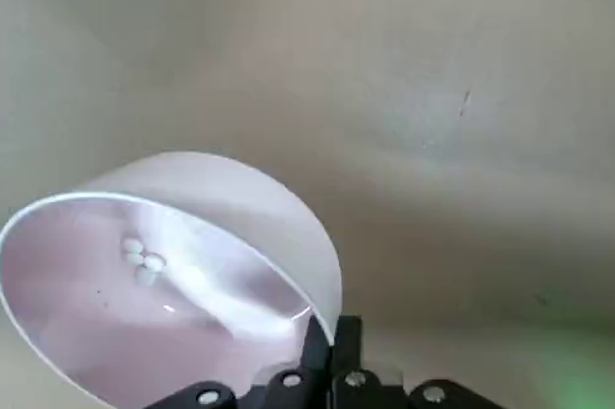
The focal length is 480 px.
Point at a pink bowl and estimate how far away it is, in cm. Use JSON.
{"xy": [132, 333], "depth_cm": 17.7}
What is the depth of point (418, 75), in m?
0.282
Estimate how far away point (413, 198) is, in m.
0.328
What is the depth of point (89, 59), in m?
0.254
